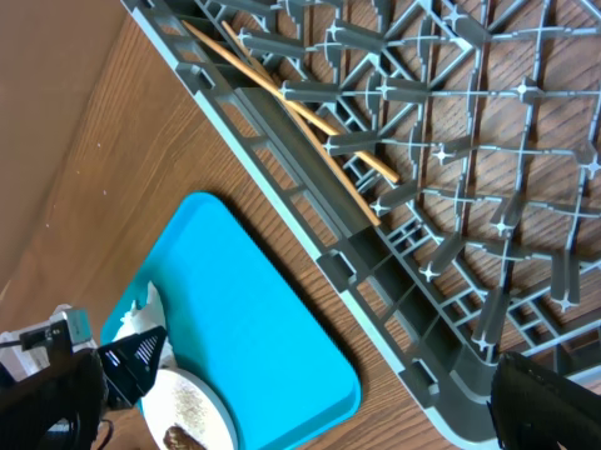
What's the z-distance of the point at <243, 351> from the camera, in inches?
around 20.0 inches
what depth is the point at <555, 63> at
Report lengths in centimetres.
around 27.3 centimetres
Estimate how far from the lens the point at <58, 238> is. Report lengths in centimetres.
around 70.2 centimetres
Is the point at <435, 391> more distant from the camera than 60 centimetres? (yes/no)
no
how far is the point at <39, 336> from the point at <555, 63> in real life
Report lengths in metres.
around 0.532 metres
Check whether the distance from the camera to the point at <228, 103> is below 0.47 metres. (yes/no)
yes
